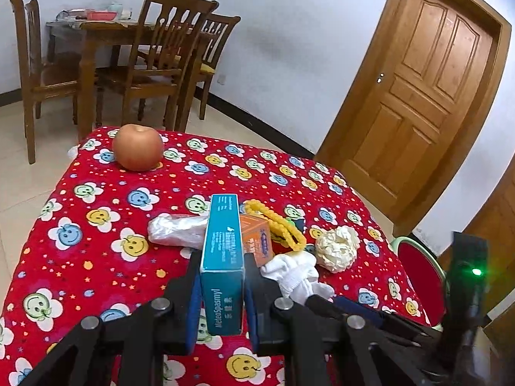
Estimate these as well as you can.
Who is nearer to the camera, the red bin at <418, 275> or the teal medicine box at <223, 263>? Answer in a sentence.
From the camera's viewpoint, the closer of the red bin at <418, 275> and the teal medicine box at <223, 263> is the teal medicine box.

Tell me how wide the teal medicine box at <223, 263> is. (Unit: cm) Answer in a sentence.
From the image, the width of the teal medicine box at <223, 263> is estimated at 2 centimeters.

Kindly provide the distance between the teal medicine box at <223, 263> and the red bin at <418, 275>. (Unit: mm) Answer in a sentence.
The real-world distance between the teal medicine box at <223, 263> and the red bin at <418, 275> is approximately 641 millimeters.

